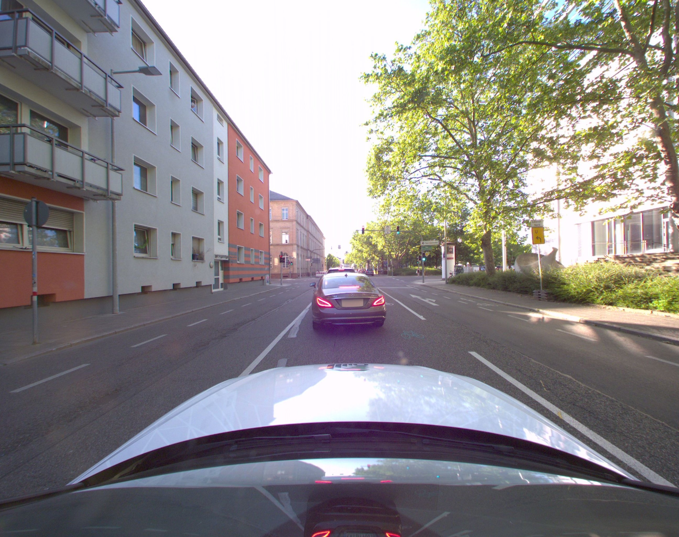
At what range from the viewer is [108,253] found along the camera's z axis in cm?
908

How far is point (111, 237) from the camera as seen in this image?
919 centimetres

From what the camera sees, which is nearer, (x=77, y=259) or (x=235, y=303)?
(x=77, y=259)

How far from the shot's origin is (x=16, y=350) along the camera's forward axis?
5.22 metres

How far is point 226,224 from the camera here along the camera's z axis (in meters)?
18.1

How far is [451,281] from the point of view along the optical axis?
857 inches

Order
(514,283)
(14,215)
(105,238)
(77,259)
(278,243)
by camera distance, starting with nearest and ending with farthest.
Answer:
1. (14,215)
2. (77,259)
3. (105,238)
4. (514,283)
5. (278,243)

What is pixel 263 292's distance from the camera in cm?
1854

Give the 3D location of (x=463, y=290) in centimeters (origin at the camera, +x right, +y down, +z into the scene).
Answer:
(788, 150, 1677)

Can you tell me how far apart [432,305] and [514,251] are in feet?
162

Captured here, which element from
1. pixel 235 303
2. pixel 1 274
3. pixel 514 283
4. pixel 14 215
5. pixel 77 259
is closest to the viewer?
pixel 1 274

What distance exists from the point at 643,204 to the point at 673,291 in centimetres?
269

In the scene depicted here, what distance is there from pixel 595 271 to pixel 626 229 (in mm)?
18537

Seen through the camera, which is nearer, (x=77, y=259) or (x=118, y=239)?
(x=77, y=259)

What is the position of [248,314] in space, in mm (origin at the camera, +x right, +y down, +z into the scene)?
(-3494, 1696, 9272)

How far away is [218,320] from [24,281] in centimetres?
484

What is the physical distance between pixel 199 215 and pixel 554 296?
59.4 ft

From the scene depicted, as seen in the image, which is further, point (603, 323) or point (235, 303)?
point (235, 303)

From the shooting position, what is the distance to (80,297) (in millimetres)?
8119

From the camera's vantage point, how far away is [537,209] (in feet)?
55.0

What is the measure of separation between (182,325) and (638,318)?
12.8 metres

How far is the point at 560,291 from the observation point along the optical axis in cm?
1028

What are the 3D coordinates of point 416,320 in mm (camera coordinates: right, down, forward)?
(2107, 1550, 7414)
